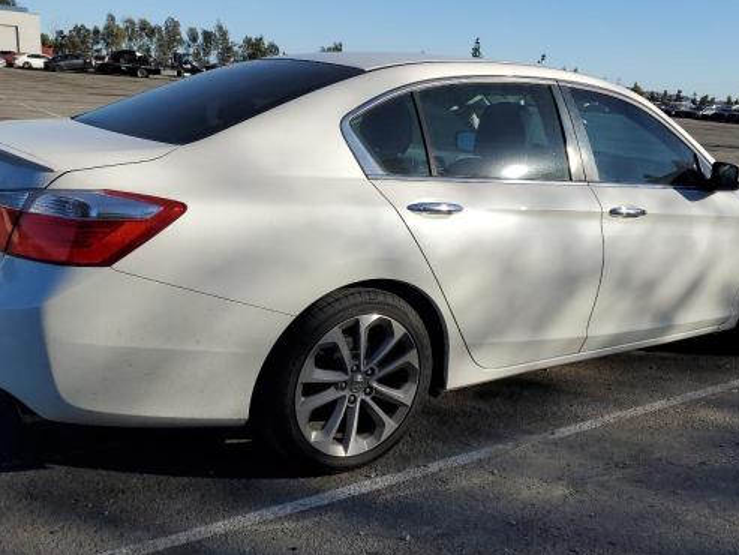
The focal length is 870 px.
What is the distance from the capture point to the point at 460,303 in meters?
3.51

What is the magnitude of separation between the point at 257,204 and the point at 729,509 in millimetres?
2102

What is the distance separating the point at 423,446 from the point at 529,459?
1.48 feet

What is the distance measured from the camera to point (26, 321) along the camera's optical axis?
277cm

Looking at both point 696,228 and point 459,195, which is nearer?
point 459,195

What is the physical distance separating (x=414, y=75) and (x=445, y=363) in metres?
1.21

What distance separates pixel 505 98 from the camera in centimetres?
391

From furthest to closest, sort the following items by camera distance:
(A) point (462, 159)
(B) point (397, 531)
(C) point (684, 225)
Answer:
(C) point (684, 225) > (A) point (462, 159) > (B) point (397, 531)

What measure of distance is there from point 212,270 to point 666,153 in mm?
2673

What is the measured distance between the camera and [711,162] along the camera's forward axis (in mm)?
4665

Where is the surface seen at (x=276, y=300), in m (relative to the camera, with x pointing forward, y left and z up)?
(3.03, 0.32, -0.08)

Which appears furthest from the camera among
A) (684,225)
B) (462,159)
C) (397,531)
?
(684,225)

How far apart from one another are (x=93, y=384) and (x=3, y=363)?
30 centimetres

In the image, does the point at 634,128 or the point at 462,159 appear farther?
the point at 634,128

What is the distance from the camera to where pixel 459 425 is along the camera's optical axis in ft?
12.9

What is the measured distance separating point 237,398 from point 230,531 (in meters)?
0.45

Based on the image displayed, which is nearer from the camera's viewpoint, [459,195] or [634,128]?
[459,195]

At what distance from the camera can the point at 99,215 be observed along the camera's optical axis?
9.13ft

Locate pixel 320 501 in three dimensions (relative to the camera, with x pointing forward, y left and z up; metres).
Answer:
(3.20, 0.18, -0.82)

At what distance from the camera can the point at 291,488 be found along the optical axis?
330 centimetres

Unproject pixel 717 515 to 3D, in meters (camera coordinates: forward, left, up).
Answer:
(3.22, -1.30, -0.89)

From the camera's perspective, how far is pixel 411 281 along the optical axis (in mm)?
3317

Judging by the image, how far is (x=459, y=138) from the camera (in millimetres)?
3682
